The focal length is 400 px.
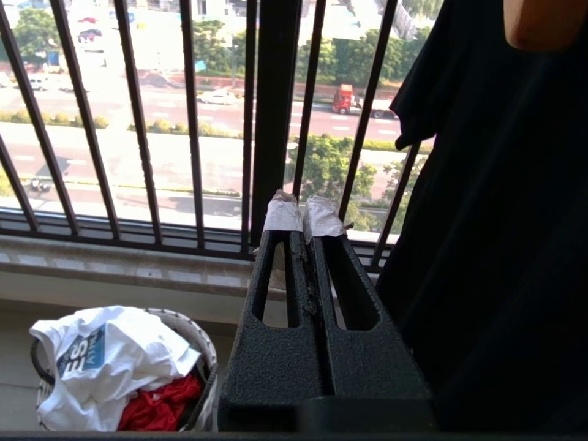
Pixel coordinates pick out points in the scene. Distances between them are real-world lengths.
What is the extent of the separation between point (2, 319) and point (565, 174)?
154.2 centimetres

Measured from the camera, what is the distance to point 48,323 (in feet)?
2.831

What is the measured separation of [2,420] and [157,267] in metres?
0.594

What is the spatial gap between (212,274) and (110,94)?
55.2cm

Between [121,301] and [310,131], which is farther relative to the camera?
[121,301]

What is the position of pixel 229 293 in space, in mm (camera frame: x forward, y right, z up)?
(1143, -187, -208)

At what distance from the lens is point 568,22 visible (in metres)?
0.333

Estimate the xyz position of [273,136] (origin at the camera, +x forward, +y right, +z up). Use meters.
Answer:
(0.951, -0.050, 0.200)

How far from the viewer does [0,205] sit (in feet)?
3.747

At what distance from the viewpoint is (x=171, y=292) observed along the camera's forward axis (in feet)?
3.895

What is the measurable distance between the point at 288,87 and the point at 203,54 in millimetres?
191

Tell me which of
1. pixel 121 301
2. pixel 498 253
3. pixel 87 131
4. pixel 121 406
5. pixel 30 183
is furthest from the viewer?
pixel 121 301

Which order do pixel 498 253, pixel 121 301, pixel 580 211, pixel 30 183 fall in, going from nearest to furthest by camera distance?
pixel 580 211 → pixel 498 253 → pixel 30 183 → pixel 121 301

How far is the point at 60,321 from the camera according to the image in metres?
0.880

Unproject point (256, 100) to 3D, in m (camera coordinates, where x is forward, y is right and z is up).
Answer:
(0.902, -0.086, 0.272)

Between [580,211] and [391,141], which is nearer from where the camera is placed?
[580,211]

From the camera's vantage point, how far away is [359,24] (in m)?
0.776

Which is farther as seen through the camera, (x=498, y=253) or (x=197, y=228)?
(x=197, y=228)

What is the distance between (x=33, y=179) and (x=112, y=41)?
50.4 centimetres

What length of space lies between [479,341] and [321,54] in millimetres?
599

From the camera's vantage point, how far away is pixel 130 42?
80.0 cm

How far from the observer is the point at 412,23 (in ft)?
2.530

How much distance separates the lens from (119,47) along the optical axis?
81.0cm
